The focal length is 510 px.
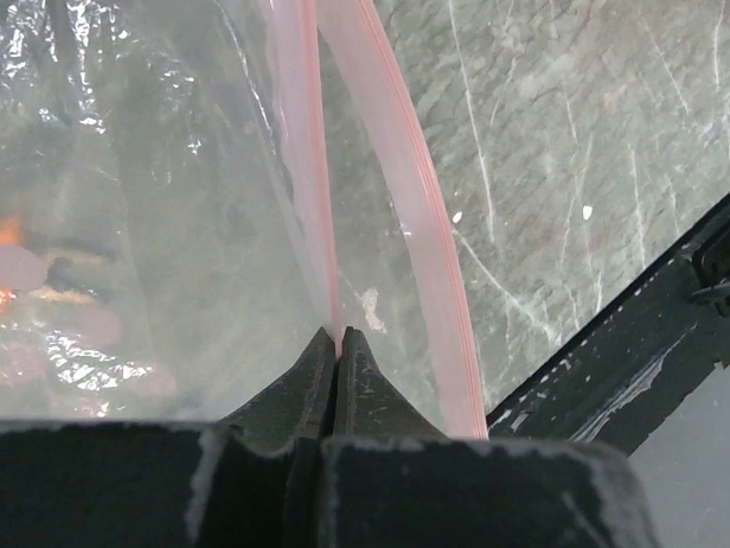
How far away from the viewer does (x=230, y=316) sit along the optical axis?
301 mm

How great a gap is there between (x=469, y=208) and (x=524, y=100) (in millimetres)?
81

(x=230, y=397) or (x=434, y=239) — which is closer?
(x=230, y=397)

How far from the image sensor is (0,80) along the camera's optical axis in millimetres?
248

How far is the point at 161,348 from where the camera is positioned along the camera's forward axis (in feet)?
0.96

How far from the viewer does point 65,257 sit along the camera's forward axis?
268mm

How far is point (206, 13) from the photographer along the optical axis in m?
0.27

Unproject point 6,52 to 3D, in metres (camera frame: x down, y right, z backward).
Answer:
(-0.108, -0.174, -0.247)

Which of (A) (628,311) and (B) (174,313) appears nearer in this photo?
(B) (174,313)

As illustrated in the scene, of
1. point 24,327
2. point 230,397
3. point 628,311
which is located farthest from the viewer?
point 628,311

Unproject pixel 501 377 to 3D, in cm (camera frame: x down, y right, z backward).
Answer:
(7.5, 9.9, -37.0)

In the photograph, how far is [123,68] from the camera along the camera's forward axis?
0.26 meters

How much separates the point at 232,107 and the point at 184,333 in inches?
5.15

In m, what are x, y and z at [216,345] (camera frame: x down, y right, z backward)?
(0.042, -0.088, -0.301)

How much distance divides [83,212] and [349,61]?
17.0cm

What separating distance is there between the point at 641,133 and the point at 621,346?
0.16 meters

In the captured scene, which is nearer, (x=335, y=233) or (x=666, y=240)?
(x=335, y=233)

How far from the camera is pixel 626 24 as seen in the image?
0.36 meters

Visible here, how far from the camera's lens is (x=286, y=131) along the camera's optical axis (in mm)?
296

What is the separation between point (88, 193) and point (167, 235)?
0.146 feet

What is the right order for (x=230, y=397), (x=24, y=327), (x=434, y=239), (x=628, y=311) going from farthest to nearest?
(x=628, y=311) > (x=434, y=239) > (x=230, y=397) > (x=24, y=327)

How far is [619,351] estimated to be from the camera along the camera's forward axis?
400 mm

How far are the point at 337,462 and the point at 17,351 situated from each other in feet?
0.98
